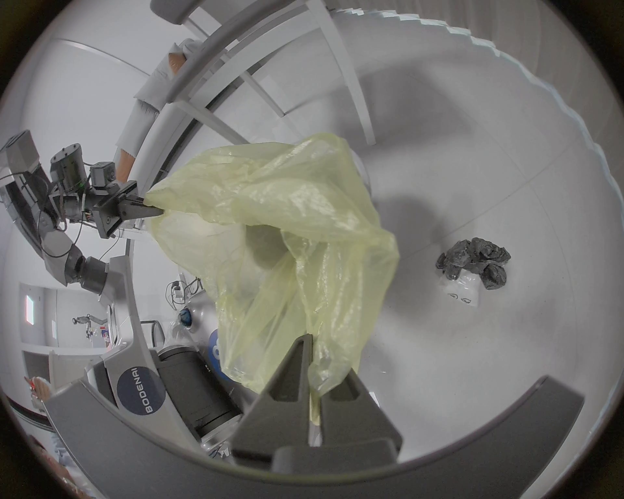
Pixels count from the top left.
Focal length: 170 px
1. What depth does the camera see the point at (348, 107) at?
19.6 inches
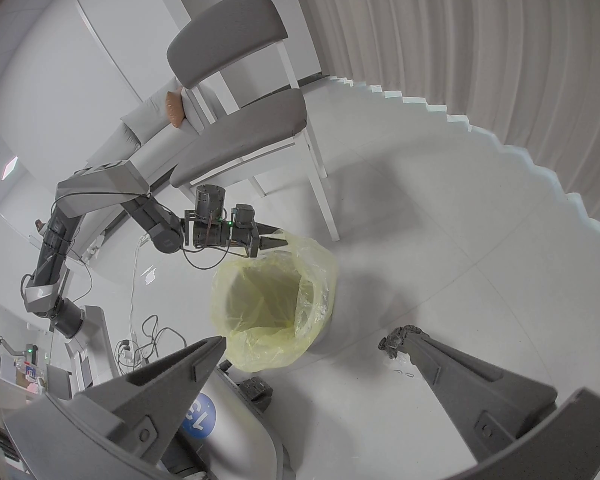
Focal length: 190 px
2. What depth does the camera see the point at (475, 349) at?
13.6 inches
